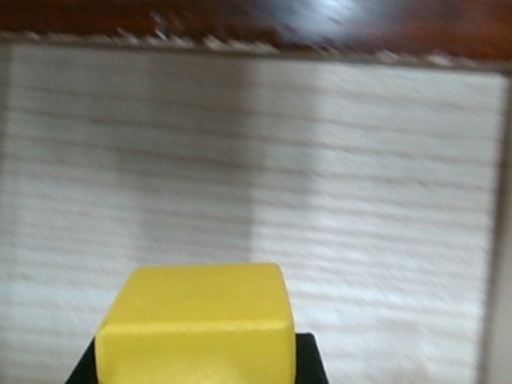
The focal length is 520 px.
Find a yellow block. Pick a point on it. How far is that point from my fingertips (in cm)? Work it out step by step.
Where the fingertips would meet: pixel (203, 359), depth ≈ 16.4 cm
Yellow block: pixel (194, 342), depth ≈ 12.4 cm
Forward = object depth - fingertip depth = 12.4 - 16.4 = -4.0 cm
Right of the fingertips ≈ 0.1 cm
Down from the fingertips ≈ -1.8 cm
Total distance = √(forward² + right² + down²) = √((-4.0)² + 0.1² + (-1.8)²) = 4.4 cm
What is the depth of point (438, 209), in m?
0.242
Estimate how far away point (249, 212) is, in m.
0.245
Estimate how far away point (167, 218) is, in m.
0.246
